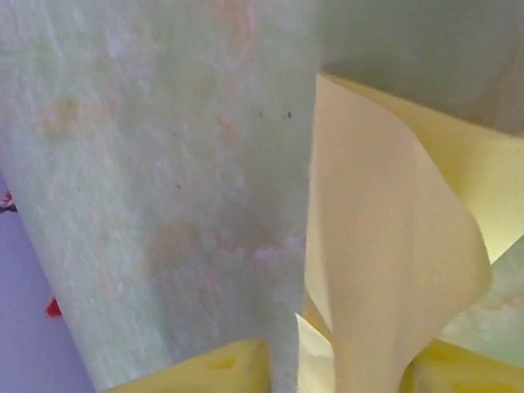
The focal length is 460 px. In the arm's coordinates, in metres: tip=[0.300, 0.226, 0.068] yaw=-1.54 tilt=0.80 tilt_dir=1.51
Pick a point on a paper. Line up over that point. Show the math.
Paper: pixel (408, 183)
Where the gripper would land: (471, 253)
Offset right in the image ~ -0.006 m
Offset up in the image ~ 0.026 m
Image right, in the arm's axes = (cos(yaw), sin(yaw)) = (cos(-1.54), sin(-1.54)) = (0.031, -1.000)
Image up, in the arm's axes = (-sin(yaw), cos(yaw)) = (1.000, 0.031)
Move = offset right * image right + offset up * image up = -0.006 * (0.031, -1.000) + 0.026 * (1.000, 0.031) = (0.026, 0.007) m
Target = tip + move = (0.300, 0.226) + (0.026, 0.007) = (0.326, 0.233) m
Length of the move = sqrt(0.026**2 + 0.007**2) = 0.027 m
Lined up before the move (within 0.02 m)? 0.027 >= 0.02, so no
